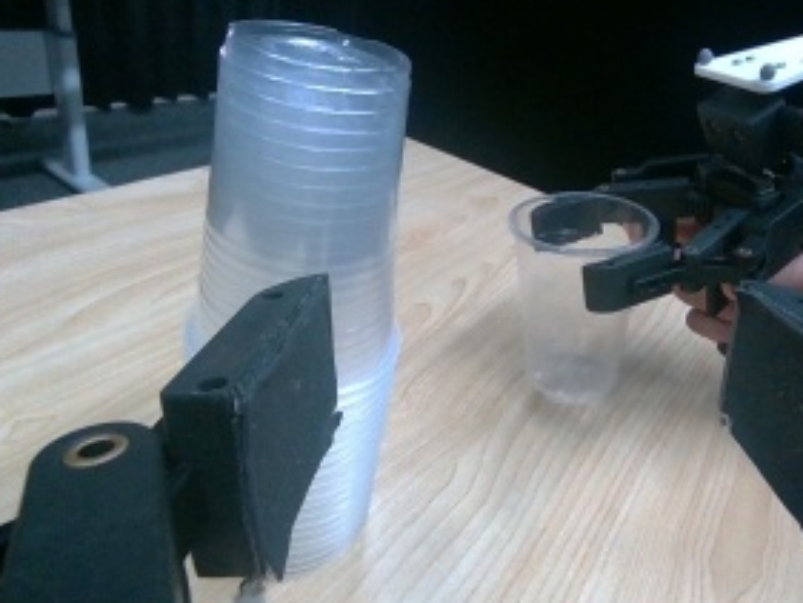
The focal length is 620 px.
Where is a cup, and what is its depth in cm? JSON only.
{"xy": [581, 227], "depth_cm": 32.6}
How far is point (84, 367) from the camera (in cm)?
29.8
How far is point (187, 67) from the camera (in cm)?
221.9
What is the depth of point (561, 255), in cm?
27.9
